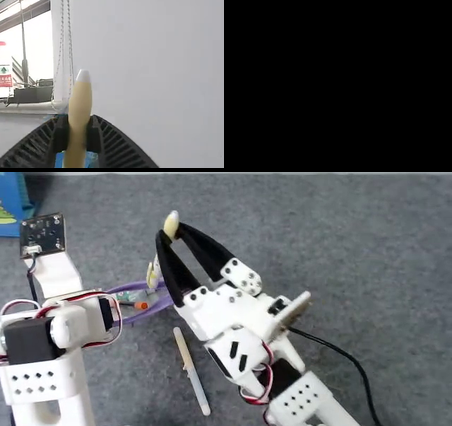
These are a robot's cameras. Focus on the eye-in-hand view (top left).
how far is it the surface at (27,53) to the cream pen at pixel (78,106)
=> around 1062 millimetres
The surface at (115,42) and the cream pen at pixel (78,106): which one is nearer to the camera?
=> the cream pen at pixel (78,106)
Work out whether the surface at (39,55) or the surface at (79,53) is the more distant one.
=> the surface at (39,55)
